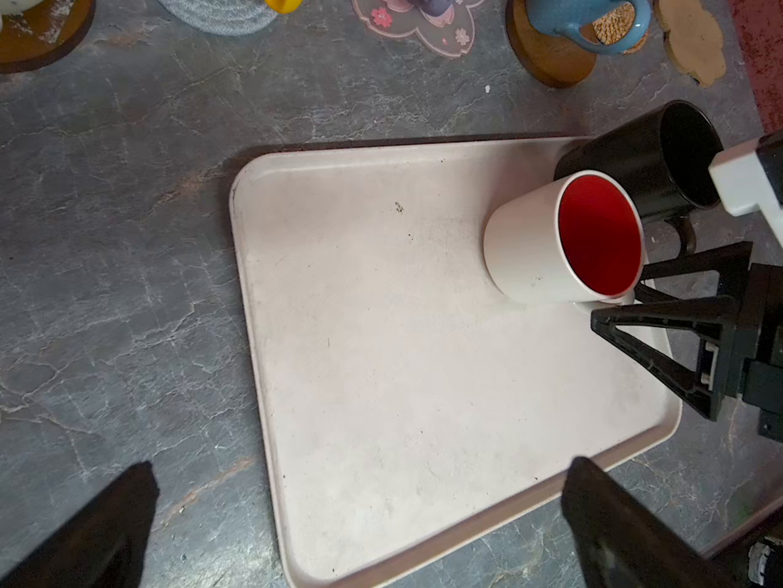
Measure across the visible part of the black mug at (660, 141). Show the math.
True size ≈ 8.3 cm
Endpoints: (630, 197), (683, 100)
Size in pixels = √((683 − 630)² + (197 − 100)²) = 111 px
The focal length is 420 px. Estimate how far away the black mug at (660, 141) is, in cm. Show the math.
Distance = focal length × true size / size in pixels = 420 × 8.3 / 111 = 31.4 cm
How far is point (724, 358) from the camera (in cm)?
22.6
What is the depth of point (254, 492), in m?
0.257
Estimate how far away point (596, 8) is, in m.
0.356
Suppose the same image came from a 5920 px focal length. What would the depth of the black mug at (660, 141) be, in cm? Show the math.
Distance = focal length × true size / size in pixels = 5920 × 8.3 / 111 = 442.7 cm
